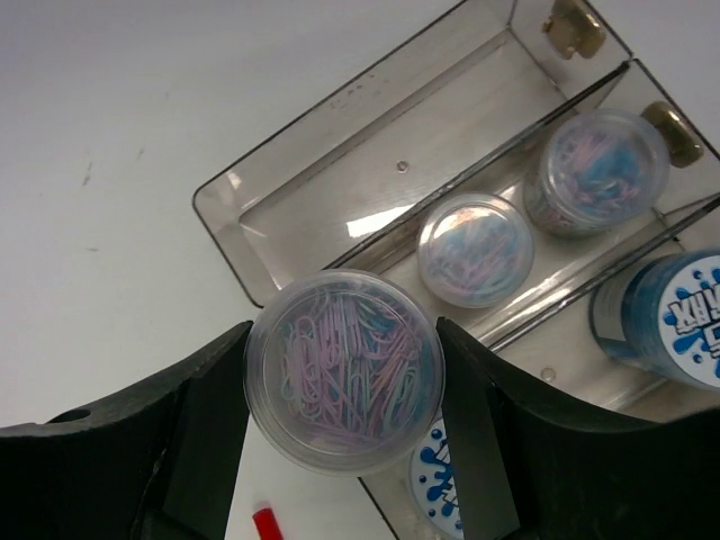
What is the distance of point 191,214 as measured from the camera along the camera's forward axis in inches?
12.00

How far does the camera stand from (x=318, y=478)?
27.5 centimetres

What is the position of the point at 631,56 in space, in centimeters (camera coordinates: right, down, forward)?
(13.2, -10.6, 21.6)

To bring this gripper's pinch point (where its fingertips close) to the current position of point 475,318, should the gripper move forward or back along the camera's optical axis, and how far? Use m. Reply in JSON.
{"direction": "forward", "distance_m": 0.125}

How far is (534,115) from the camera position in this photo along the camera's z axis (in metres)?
0.283

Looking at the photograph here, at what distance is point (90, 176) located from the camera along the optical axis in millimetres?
317

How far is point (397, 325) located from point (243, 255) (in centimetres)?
16.7

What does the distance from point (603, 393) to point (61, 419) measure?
273 mm

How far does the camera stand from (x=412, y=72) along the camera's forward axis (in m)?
0.267

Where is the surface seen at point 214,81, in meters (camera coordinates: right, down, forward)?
(-0.105, -0.136, 0.314)

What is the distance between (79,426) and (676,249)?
1.004ft

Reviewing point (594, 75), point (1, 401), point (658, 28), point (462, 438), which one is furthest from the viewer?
point (1, 401)

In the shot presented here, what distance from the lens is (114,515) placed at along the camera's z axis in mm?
66

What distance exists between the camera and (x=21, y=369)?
12.06 inches

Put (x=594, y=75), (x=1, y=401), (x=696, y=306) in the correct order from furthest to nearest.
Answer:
(x=1, y=401) > (x=594, y=75) > (x=696, y=306)

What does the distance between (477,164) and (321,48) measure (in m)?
0.156

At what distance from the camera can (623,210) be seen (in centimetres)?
22.5

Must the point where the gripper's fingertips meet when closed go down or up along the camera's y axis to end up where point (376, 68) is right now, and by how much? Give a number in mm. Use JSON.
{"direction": "up", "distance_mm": 129}

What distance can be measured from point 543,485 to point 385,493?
0.231 m

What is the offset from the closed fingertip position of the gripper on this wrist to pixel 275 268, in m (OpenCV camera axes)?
(-0.052, -0.023, 0.145)

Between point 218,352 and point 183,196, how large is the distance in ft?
0.738

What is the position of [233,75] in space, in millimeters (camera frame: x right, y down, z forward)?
(-91, -140, 313)

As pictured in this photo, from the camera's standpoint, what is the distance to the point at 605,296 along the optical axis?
24.6 cm

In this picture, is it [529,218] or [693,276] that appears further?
[529,218]

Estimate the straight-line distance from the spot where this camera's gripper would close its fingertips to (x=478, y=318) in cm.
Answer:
14.7

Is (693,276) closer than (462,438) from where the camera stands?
No
